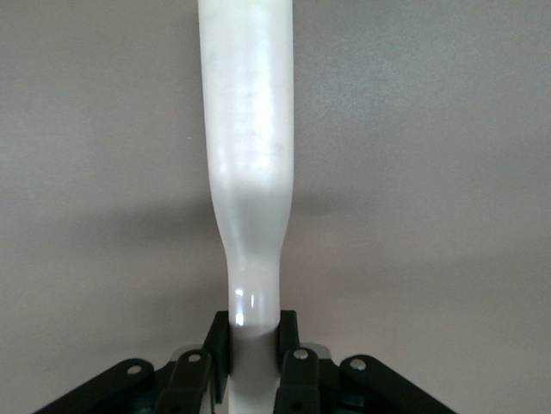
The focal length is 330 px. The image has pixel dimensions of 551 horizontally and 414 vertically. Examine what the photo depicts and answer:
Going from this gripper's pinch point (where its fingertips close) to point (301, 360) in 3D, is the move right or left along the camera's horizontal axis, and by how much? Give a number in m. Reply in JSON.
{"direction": "right", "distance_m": 0.019}

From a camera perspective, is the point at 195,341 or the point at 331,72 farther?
the point at 195,341

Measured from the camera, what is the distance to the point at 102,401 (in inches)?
3.72

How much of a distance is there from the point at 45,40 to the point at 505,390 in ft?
1.245

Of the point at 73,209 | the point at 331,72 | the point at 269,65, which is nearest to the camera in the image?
the point at 269,65

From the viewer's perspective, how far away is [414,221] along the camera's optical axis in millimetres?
212

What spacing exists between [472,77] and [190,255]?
0.677ft

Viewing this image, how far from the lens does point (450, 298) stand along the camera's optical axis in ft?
0.723

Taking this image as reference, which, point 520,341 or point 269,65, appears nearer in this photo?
point 269,65

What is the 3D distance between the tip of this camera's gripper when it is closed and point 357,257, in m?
0.088

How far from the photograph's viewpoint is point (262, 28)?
0.133 m

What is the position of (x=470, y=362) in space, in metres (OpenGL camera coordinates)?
(0.133, -0.106, -0.227)

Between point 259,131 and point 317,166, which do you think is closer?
point 259,131

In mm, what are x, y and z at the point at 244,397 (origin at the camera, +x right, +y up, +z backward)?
(-15, -82, -144)

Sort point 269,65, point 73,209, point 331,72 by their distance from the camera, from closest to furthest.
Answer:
point 269,65 → point 331,72 → point 73,209

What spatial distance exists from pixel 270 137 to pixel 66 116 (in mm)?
151

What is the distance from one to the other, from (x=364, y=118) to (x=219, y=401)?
0.167 m

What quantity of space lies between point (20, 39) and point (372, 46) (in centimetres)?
21.4

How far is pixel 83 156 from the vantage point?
21.4 centimetres

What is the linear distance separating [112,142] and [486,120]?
9.15 inches

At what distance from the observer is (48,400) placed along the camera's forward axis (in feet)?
0.806

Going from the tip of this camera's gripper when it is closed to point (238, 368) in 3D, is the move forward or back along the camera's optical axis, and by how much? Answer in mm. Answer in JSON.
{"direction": "back", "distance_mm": 21}

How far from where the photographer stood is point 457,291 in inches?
8.63

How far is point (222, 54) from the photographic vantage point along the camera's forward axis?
0.136 meters

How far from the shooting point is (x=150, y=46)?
20.0 centimetres

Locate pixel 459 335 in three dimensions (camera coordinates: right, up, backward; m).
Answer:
(0.123, -0.087, -0.224)

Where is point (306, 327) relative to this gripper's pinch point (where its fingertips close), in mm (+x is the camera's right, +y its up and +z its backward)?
(31, -22, -64)
